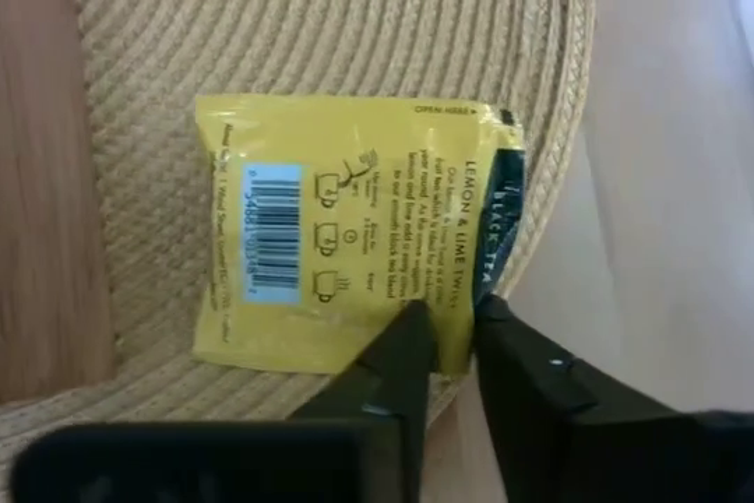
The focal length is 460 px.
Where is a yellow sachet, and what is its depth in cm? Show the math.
Location: (351, 225)
Opposite edges: (214, 233), (499, 236)
Apparent size = √((499 - 214)² + (236 - 233)²) = 285 px
Real size ≈ 6.3 cm
Distance from the camera = focal length · real size / apparent size = 460 · 6.3 / 285 = 10.2 cm
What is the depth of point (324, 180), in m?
0.099
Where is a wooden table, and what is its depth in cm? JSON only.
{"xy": [670, 183], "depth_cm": 11.9}
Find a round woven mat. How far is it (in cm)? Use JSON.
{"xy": [295, 63], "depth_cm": 11.5}
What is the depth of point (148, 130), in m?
0.111
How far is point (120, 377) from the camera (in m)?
0.104
